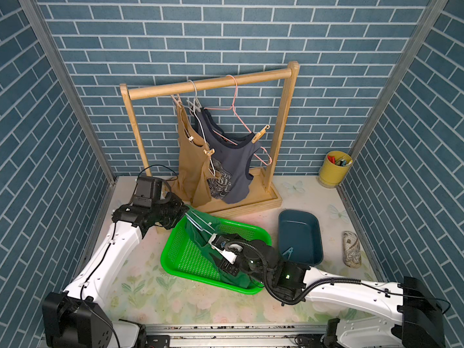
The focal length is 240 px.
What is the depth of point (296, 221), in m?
1.048
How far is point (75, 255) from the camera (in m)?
0.955
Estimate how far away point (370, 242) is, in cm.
105.1
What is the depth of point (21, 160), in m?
0.694
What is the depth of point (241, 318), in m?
0.811
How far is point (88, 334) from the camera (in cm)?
40.1
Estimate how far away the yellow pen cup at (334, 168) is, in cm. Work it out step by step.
Edges: (321, 164), (347, 173)
Physical size ≈ 13.3 cm
Size in pixels = √((347 - 321)² + (173 - 164)²) = 28 px
Depth = focal length · physical size / size in pixels = 240 · 13.3 / 28 = 114.0 cm
